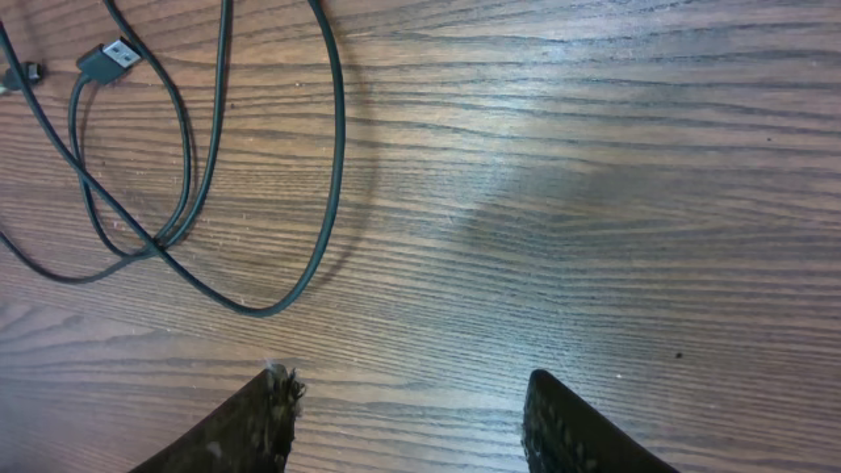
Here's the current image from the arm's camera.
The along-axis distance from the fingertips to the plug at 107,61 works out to 15.9 centimetres.
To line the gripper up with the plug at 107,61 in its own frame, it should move 15.9 centimetres to the left and 6.2 centimetres up.
